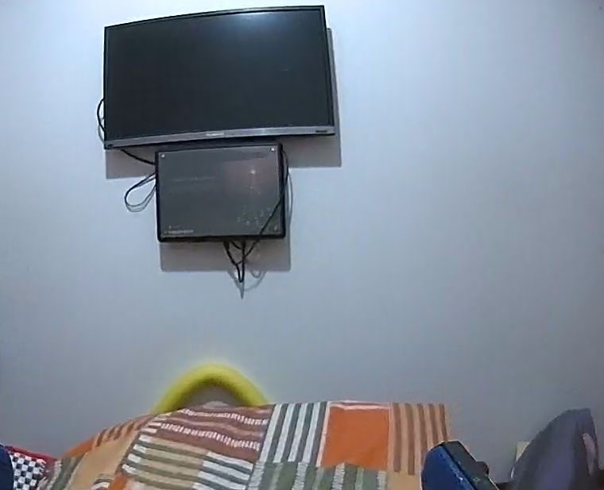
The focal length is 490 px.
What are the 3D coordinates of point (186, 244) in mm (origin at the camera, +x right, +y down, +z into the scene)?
(-368, -5, 1545)

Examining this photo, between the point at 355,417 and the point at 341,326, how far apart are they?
68.7 cm

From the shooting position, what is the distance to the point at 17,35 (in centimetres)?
152.8

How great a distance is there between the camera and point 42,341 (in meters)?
1.539

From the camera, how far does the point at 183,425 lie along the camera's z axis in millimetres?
789

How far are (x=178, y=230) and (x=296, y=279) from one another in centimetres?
39.5

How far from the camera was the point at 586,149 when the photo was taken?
155.2cm

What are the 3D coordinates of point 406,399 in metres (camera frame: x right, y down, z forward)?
(0.360, 0.501, 1.556)

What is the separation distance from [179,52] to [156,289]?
78.2 cm

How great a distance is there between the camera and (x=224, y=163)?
1.460 metres

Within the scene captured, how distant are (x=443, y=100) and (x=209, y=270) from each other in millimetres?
959

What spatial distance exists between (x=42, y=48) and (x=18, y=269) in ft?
2.729

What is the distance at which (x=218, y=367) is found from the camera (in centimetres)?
153.9

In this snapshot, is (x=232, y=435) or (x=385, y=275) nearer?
(x=232, y=435)

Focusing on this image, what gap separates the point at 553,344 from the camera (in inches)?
61.38

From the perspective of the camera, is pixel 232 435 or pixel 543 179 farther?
pixel 543 179

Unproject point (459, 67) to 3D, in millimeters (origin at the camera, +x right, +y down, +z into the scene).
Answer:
(551, -610, 1545)

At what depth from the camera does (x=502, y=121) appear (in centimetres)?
154.9

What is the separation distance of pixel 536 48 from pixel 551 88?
0.155m

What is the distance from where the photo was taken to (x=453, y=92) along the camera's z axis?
1545 mm
